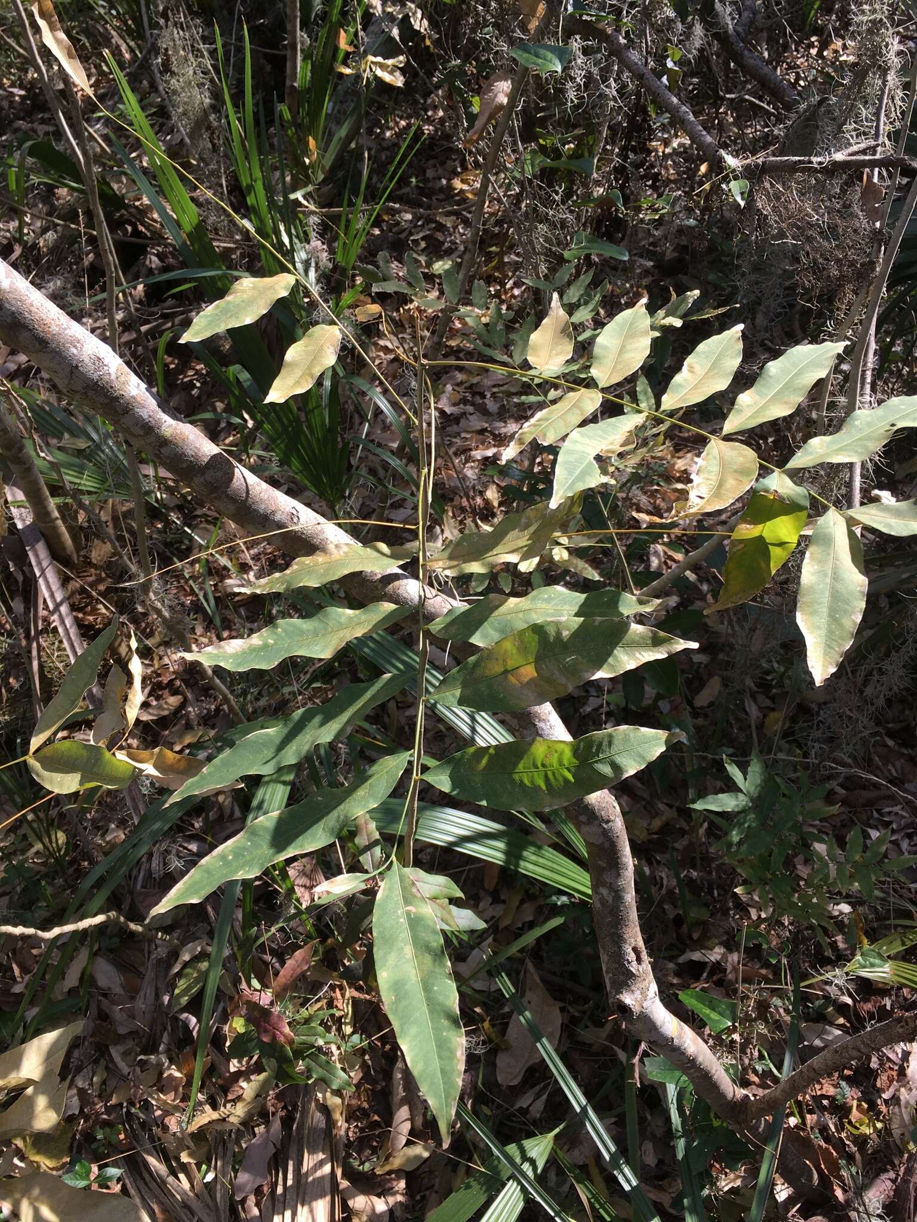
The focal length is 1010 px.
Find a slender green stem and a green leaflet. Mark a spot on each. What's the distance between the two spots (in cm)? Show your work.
Slender green stem: at (422, 573), depth ~ 45.2 cm
Green leaflet: at (419, 991), depth ~ 33.9 cm
Gap in the image plane ~ 14.5 cm
Depth gap = 45.2 - 33.9 = 11.3 cm
Straight-line distance = sqrt(gap in the image plane**2 + depth gap**2) = sqrt(14.5**2 + 11.3**2) = 18.4 cm
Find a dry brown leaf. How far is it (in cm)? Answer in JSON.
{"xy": [521, 1036], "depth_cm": 80.8}
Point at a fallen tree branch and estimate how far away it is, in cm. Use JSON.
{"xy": [651, 87], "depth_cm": 81.9}
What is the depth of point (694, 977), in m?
0.836
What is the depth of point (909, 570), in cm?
82.7
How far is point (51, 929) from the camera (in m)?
0.851
